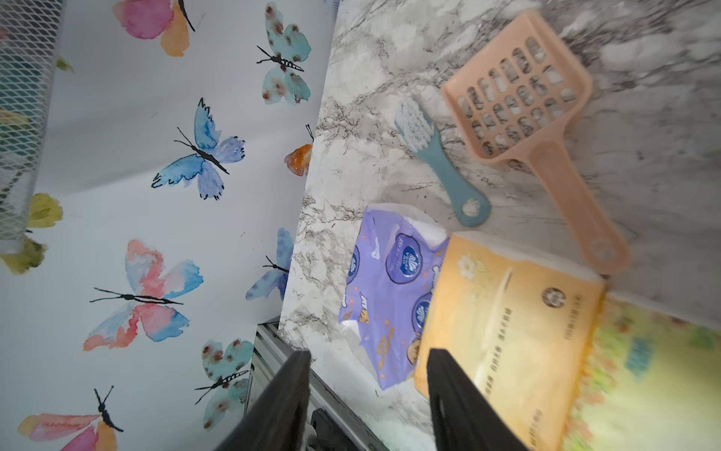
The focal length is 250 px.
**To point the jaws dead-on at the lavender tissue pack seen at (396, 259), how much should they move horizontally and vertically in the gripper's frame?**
It's 0.031 m to the right and 0.045 m down in the gripper's frame.

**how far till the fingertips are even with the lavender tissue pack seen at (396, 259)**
Approx. 0.135 m.

